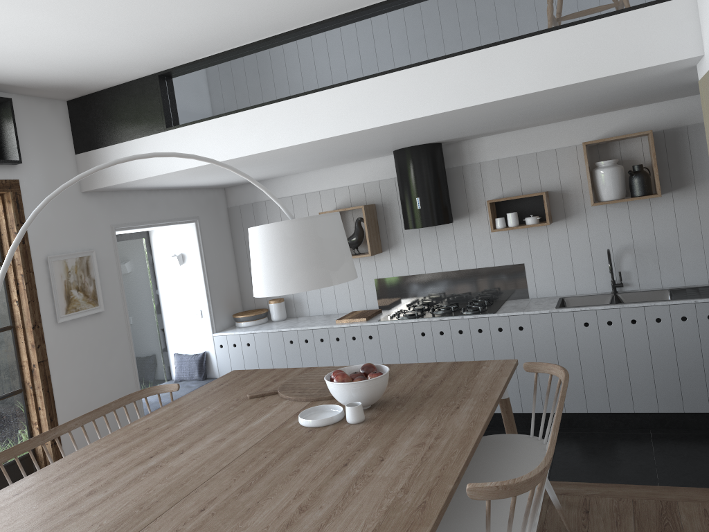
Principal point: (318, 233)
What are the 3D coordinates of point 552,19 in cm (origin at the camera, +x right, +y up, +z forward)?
(122, 111, 319)

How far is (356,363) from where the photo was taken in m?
5.22

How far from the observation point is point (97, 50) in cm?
358

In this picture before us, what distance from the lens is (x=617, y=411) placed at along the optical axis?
4371mm

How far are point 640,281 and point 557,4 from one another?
2.55 m

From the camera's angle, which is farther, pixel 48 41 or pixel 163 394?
pixel 163 394

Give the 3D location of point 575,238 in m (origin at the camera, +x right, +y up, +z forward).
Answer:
(2.06, -0.04, 4.92)

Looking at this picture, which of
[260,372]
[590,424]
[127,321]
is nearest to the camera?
[260,372]

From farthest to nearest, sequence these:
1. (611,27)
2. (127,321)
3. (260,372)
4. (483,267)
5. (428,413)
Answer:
1. (483,267)
2. (127,321)
3. (260,372)
4. (611,27)
5. (428,413)

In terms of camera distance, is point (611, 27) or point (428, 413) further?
point (611, 27)

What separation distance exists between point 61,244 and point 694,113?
4720 mm

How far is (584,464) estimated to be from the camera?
3.92m

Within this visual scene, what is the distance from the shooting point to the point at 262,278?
2472mm

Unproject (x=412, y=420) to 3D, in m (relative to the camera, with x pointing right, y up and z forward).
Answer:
(0.40, -0.81, 2.64)

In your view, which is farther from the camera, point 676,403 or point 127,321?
point 127,321

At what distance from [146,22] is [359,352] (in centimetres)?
316

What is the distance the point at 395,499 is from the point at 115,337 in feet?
11.0

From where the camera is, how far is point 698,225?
4550mm

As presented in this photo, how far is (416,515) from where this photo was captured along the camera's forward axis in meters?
1.82

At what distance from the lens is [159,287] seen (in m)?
6.09

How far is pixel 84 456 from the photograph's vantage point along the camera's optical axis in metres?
2.84

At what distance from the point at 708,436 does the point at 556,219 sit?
1848 millimetres

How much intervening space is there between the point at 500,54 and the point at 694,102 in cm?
220
